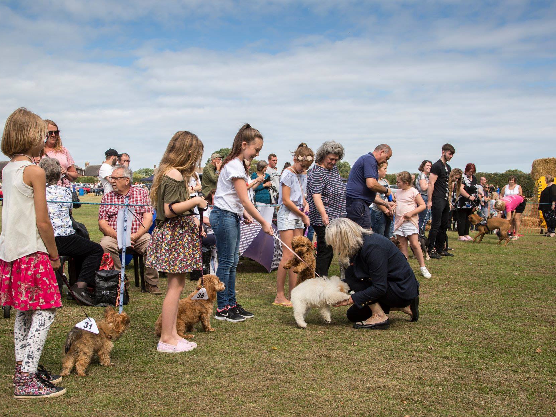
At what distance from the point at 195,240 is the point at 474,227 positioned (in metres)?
18.2

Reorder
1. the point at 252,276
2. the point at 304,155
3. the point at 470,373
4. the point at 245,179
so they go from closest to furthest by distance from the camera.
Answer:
1. the point at 470,373
2. the point at 245,179
3. the point at 304,155
4. the point at 252,276

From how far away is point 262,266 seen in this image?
363 inches

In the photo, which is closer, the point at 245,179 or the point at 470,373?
the point at 470,373

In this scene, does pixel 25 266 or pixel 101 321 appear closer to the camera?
pixel 25 266

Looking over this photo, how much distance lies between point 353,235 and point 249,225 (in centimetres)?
333

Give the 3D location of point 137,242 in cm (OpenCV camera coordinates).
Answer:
(-204, 49, 662)

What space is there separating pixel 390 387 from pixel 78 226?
16.9 feet

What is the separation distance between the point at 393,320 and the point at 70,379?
337 centimetres

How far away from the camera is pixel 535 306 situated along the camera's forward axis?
5764 millimetres

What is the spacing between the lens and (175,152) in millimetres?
3939

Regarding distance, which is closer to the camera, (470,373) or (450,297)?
(470,373)

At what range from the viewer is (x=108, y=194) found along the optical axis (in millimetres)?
6524

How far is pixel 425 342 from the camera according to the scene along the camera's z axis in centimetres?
437

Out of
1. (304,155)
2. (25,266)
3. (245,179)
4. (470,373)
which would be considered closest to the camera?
(25,266)

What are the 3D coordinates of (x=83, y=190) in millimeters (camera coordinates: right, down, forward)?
(-20020, -1802, 46787)

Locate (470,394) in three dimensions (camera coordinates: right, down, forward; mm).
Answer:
(1358, 1310, 3213)

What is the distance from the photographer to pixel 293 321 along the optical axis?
202 inches

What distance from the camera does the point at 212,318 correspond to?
5.27 metres

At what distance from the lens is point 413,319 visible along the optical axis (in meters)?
5.08

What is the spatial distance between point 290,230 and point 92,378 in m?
2.94

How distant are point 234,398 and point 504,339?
112 inches

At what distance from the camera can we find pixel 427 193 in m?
10.0
